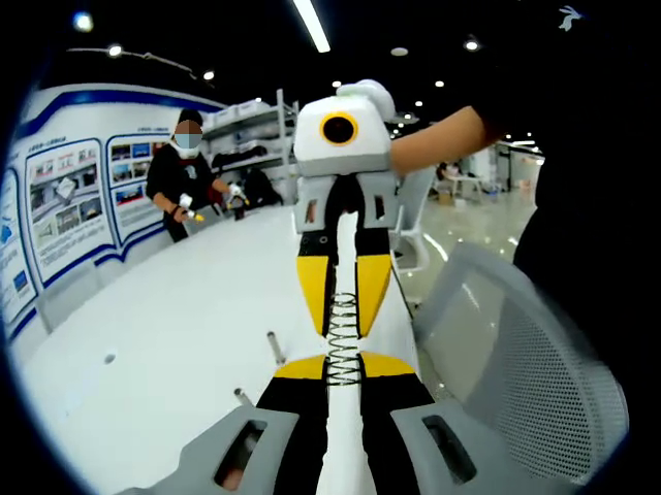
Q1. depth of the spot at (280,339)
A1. It's about 33.9 cm away.

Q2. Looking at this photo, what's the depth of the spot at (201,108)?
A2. Approximately 222.6 cm.

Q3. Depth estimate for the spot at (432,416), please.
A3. About 4.9 cm from the camera.

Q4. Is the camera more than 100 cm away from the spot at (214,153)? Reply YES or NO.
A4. YES

